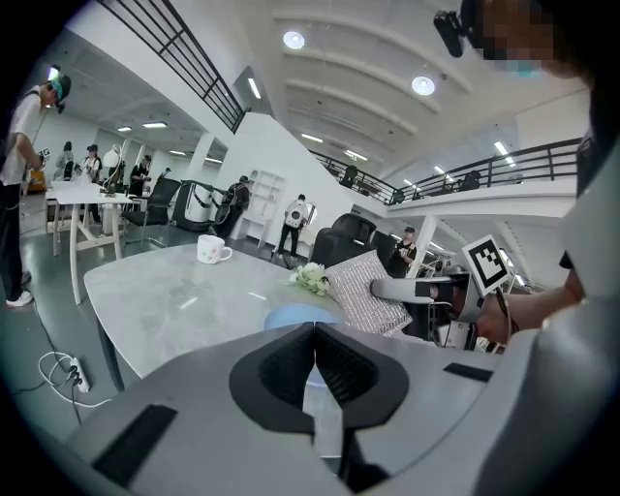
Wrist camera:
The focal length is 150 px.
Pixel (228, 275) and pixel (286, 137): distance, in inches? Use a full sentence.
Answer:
Pixel (286, 137) lies at a distance from pixel (228, 275) of about 172.0 inches.
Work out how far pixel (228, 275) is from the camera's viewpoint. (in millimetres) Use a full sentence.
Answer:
The z-distance from the camera to pixel (228, 275) is 478 millimetres.
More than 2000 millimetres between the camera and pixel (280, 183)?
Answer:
yes
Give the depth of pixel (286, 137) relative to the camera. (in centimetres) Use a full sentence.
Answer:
In this image, the depth of pixel (286, 137) is roughly 337.7 centimetres.
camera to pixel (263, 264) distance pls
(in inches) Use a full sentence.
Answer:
From the lens, pixel (263, 264) is about 27.7 inches away.
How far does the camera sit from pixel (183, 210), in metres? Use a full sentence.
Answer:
From the lens, pixel (183, 210) is about 2.447 metres away.
